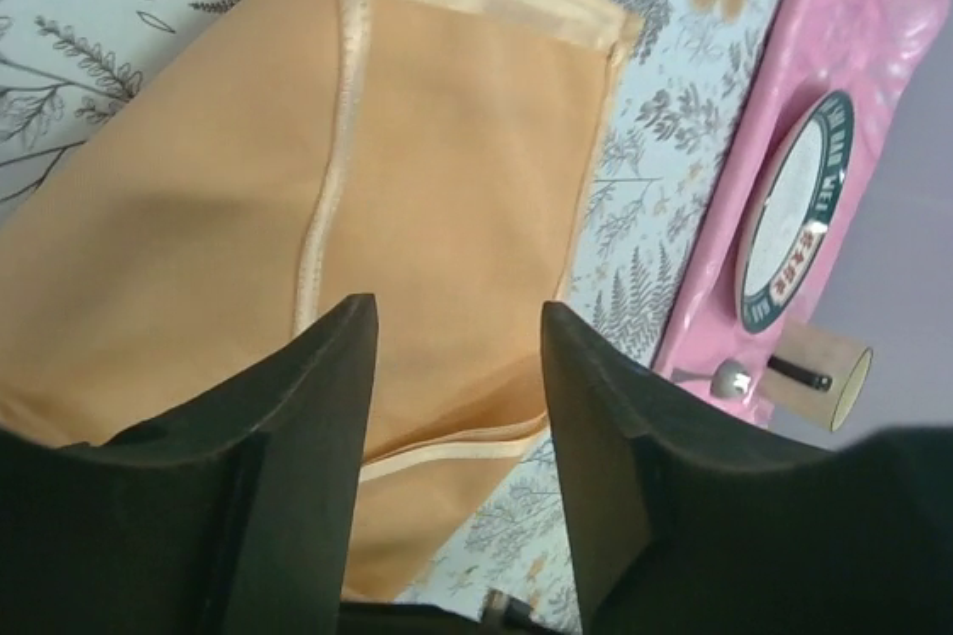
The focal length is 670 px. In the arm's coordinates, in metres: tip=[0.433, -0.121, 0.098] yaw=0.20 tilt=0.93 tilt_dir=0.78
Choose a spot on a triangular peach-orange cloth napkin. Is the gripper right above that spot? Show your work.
Triangular peach-orange cloth napkin: pixel (379, 129)
Going straight down, the gripper lands at: (279, 229)
Offset right in the image ≈ 0.038 m
Offset up in the image ≈ 0.022 m
Image right, in the arm's axes = (cos(yaw), sin(yaw)) = (cos(0.20), sin(0.20)) = (0.980, 0.199)
Image up, in the arm's axes = (-sin(yaw), cos(yaw)) = (-0.199, 0.980)
Move = offset right × image right + offset up × image up = 0.038 × (0.980, 0.199) + 0.022 × (-0.199, 0.980) = (0.033, 0.029) m
Goal = tip + move = (0.433, -0.121) + (0.033, 0.029) = (0.466, -0.092) m
Distance to move = √(0.033² + 0.029²) = 0.044 m
Lined up (within 0.02 m)? 0.044 ≥ 0.02, so no
